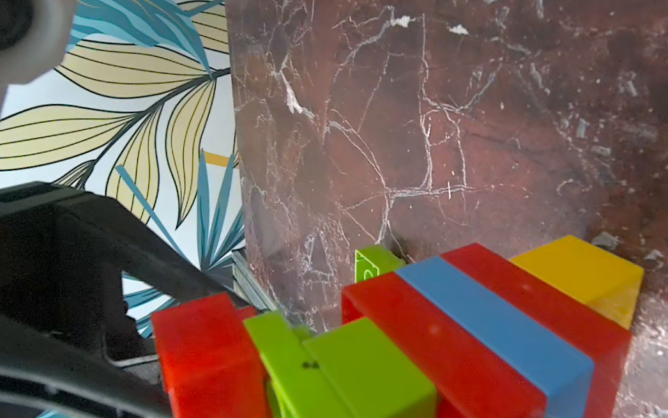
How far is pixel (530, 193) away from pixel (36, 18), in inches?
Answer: 7.0 in
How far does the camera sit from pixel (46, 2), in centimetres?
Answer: 13.2 cm
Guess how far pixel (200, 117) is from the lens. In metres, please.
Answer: 0.706 m
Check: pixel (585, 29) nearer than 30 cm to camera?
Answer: yes
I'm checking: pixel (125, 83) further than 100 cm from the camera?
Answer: no
